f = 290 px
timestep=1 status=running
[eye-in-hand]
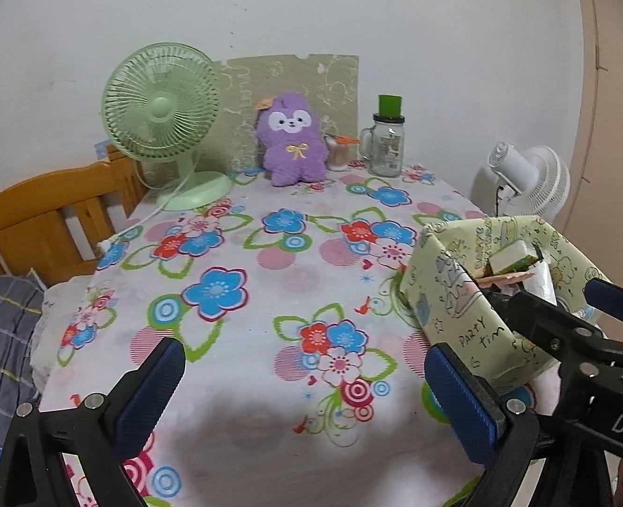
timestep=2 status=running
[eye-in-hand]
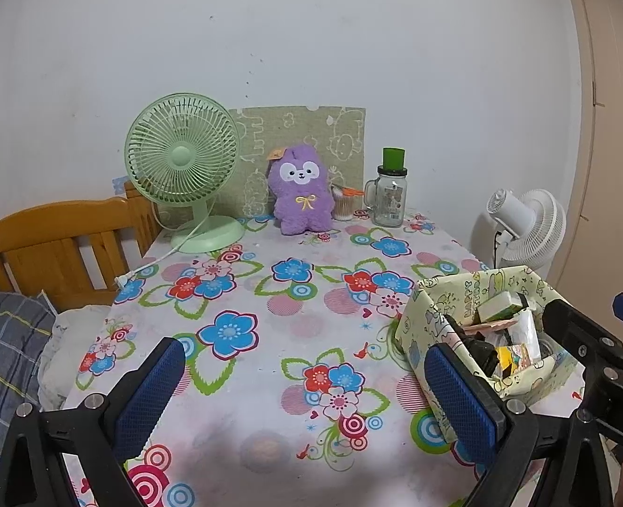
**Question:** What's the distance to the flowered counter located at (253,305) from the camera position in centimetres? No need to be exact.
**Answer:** That's 42cm.

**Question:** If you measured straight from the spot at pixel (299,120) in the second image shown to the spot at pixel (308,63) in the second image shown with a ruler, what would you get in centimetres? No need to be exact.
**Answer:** I get 15cm.

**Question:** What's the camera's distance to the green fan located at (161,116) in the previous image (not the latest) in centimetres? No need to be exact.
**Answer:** Around 38cm.

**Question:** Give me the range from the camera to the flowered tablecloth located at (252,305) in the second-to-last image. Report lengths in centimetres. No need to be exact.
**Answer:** 32cm or so.

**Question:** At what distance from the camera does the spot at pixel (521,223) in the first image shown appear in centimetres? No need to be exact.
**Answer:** 28cm.

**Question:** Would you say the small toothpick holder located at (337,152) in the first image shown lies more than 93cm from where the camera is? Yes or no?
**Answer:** No.

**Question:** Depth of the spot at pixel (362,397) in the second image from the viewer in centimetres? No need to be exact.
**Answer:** About 28cm from the camera.

